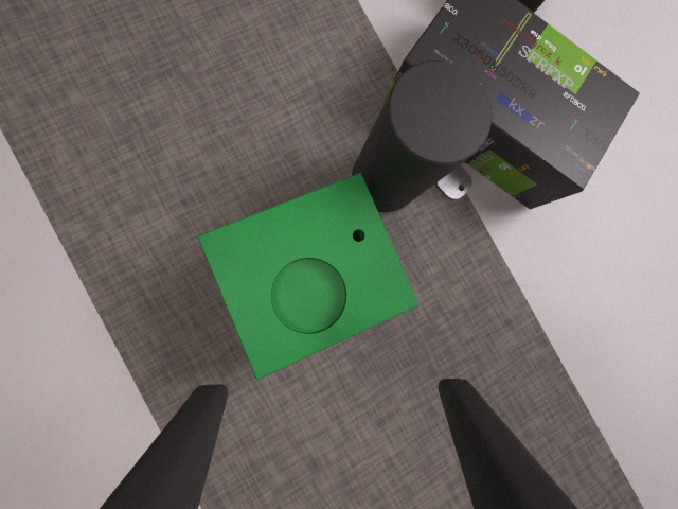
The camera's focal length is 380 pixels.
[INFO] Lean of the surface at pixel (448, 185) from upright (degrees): 90
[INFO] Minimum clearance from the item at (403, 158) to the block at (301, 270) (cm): 0.8
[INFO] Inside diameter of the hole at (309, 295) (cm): 3.1
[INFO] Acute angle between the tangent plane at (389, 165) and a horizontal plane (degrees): 90
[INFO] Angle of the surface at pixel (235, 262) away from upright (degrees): 90
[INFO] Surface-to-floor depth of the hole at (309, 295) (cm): 0.5
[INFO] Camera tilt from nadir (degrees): 9
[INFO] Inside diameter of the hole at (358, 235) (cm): 0.5
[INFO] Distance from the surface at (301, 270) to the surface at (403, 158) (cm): 6.2
